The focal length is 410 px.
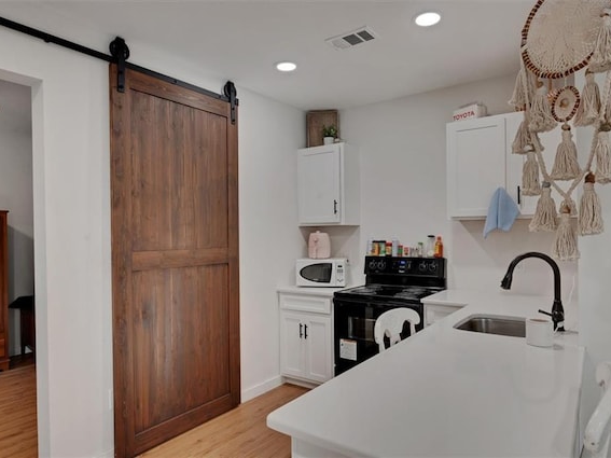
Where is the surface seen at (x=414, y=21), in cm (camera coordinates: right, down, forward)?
(60, -115, 225)

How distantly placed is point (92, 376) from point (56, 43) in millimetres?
1824

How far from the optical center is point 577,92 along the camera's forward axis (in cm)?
121

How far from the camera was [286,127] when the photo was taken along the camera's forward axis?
3733mm

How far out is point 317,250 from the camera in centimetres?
372

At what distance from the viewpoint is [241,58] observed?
9.00ft

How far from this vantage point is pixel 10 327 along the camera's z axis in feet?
15.0

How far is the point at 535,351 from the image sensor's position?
153 cm

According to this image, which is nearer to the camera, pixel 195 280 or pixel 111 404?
pixel 111 404

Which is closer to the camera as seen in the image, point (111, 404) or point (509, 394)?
point (509, 394)

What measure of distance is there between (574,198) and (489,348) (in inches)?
49.2

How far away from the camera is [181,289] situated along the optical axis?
2.79m

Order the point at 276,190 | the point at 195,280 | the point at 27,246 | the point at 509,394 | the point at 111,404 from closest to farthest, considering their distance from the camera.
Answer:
the point at 509,394 < the point at 111,404 < the point at 195,280 < the point at 276,190 < the point at 27,246

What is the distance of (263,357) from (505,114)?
2637 mm

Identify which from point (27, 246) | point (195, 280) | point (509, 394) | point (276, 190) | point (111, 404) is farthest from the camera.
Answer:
point (27, 246)

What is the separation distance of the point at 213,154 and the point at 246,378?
1.79 m

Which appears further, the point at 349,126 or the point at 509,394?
the point at 349,126

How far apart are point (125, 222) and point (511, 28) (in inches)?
98.9

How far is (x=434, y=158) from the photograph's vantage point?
342cm

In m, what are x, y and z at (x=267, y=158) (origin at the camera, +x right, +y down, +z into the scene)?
(-0.33, -0.61, 3.53)

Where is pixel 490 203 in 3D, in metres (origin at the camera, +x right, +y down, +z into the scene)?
(1.29, -0.18, 2.84)

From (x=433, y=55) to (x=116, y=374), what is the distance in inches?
111

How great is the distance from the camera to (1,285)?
13.6ft
